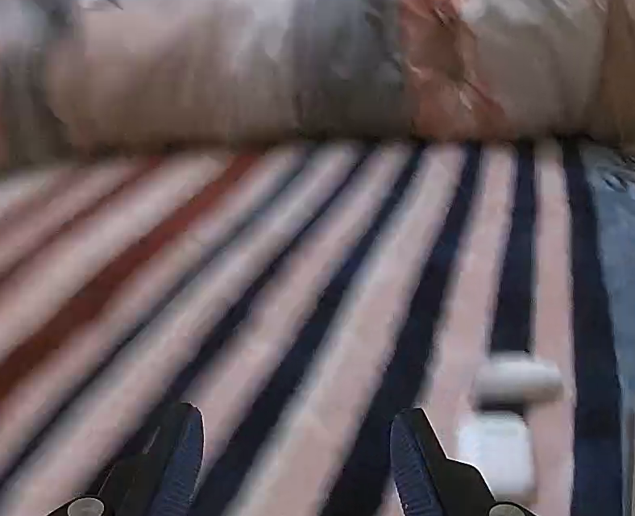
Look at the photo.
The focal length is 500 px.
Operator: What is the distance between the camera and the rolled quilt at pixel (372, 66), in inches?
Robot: 23.6 in
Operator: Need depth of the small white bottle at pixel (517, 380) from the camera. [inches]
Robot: 10.7 in
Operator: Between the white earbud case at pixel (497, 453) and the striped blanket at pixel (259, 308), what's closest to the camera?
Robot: The white earbud case
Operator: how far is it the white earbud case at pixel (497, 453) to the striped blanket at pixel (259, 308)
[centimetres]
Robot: 21.9 cm
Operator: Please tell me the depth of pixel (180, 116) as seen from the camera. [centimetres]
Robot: 69.4 cm
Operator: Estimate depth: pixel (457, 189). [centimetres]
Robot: 52.5 cm
